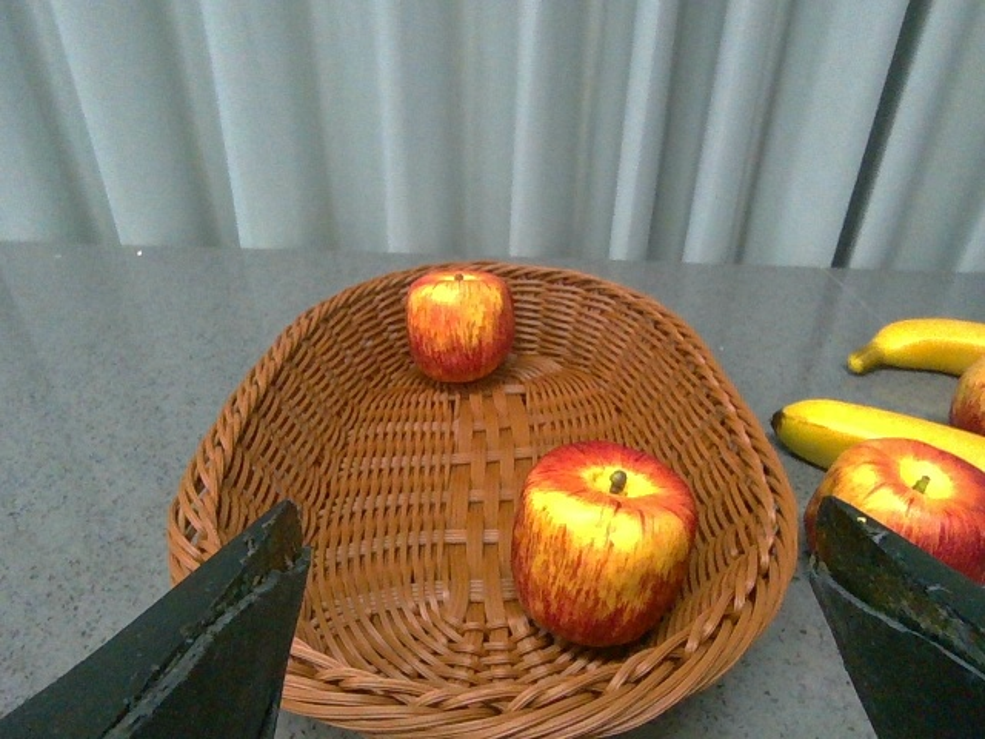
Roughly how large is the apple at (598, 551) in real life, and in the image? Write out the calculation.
True size ≈ 7.5 cm
Edge pixels: (577, 643), (623, 447)
Size in the image = √((623 - 577)² + (643 - 447)²) = 201 px
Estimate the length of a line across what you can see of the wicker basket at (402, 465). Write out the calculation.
True size ≈ 23.3 cm
Edge pixels: (176, 499), (793, 499)
Size in the image = 793 - 176 = 617 px
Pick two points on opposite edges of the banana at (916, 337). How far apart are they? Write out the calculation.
True size ≈ 3.8 cm
Edge pixels: (916, 368), (917, 318)
Size in the image = √((917 - 916)² + (368 - 318)²) = 50 px
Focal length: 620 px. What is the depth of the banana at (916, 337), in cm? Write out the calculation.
Distance = focal length × true size / size in the image = 620 × 3.8 / 50 = 47.1 cm
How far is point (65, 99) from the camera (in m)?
0.63
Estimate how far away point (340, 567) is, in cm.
26.6
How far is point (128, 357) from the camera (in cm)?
45.3
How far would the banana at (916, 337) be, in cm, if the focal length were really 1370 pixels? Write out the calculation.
Distance = focal length × true size / size in the image = 1370 × 3.8 / 50 = 104.1 cm
